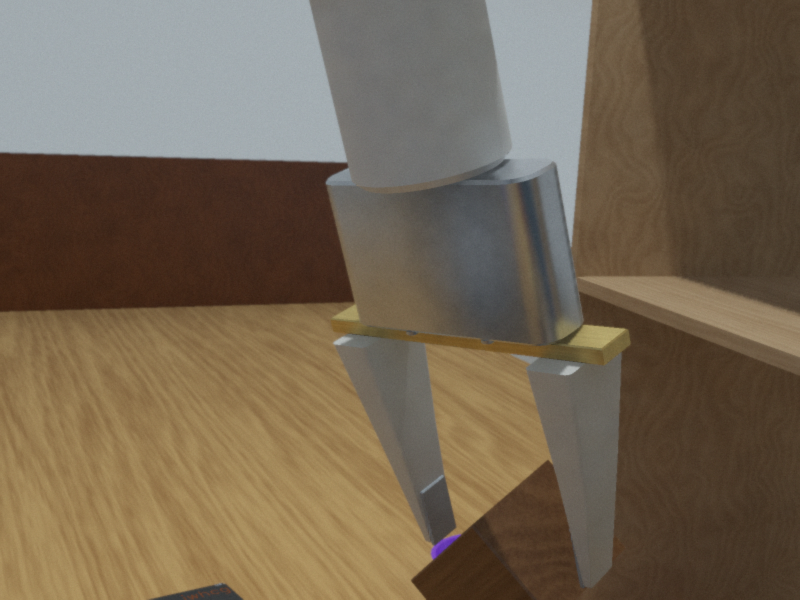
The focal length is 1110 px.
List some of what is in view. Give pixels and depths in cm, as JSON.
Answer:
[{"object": "block", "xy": [511, 550], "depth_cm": 39.3}]

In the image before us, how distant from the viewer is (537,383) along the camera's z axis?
356 millimetres

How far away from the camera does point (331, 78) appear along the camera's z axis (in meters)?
0.35

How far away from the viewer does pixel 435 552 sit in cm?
76.7

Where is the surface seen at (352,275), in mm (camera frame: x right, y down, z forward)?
(-17, -9, 402)

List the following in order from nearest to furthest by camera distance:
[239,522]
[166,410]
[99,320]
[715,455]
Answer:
[715,455] → [239,522] → [166,410] → [99,320]

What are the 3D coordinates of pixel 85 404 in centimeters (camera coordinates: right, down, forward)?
(-32.4, 10.8, 114.2)

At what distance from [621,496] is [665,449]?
37mm

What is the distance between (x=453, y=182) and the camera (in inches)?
13.76

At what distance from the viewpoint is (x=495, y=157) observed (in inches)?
13.88

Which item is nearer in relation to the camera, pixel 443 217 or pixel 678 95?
pixel 443 217

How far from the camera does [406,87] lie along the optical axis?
0.34m

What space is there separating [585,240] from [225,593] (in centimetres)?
34.2

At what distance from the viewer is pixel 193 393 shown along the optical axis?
120.5 cm

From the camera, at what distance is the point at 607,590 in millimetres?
641

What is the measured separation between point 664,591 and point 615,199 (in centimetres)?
23.8

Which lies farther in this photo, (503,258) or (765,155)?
(765,155)

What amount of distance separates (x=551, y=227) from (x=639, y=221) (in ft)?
0.88
